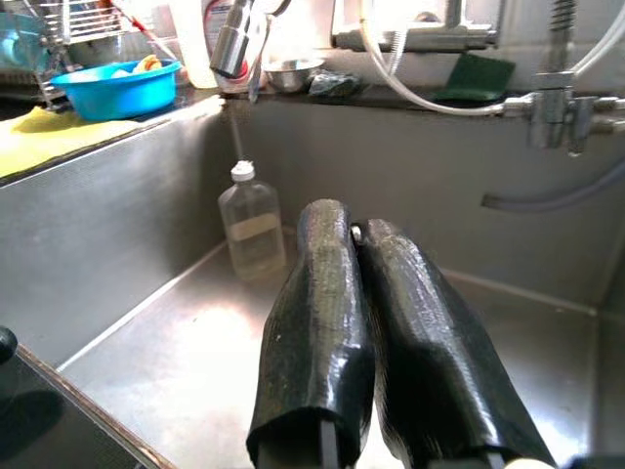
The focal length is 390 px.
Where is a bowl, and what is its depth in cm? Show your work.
Pixel: (131, 93)
Endpoints: (69, 99), (175, 81)
Span in pixels = sqrt((175 - 69)**2 + (99 - 81)**2) = 108 px
Physical span ~ 13.5 cm
Depth = focal length * physical span / span in pixels = 390 * 13.5 / 108 = 48.8 cm
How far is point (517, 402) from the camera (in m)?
0.063
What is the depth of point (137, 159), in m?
0.485
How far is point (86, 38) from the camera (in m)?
0.585
